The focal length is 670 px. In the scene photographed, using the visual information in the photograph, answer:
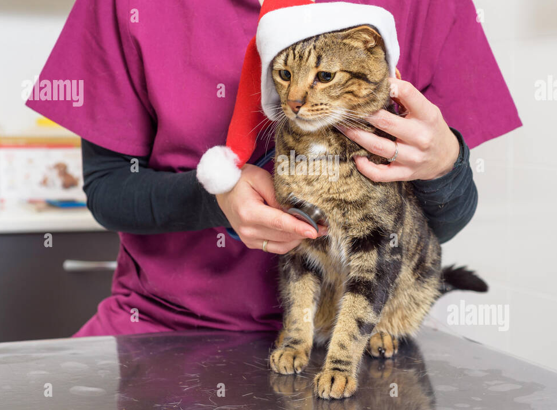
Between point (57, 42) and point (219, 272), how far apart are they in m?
0.49

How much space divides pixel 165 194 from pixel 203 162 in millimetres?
151

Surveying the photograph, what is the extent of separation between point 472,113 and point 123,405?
2.33 ft

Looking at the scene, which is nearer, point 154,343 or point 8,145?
point 154,343

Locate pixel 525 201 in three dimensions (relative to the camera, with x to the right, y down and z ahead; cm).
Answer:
(70, -1, 186)

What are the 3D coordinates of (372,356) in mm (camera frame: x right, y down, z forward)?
(147, 235, 1043)

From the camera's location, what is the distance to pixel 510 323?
6.35 ft

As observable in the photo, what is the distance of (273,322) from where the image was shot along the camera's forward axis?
117cm

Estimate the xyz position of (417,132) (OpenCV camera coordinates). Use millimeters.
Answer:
(176, -93, 843)

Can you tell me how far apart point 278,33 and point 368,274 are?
1.14 feet

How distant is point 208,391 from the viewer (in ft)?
2.88

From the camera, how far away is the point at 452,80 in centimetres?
112

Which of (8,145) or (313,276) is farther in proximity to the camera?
(8,145)

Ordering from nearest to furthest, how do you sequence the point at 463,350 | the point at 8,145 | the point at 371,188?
1. the point at 371,188
2. the point at 463,350
3. the point at 8,145

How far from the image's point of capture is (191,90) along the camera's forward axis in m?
1.10

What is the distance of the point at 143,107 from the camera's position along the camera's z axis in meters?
1.16

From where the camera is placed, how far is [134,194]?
1097 mm

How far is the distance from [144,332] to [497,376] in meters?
0.60

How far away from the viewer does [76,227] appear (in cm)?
200

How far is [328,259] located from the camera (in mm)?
1005

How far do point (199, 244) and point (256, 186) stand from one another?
0.22 metres

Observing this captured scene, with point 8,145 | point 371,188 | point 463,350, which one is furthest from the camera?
point 8,145

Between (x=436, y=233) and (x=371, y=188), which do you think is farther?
(x=436, y=233)
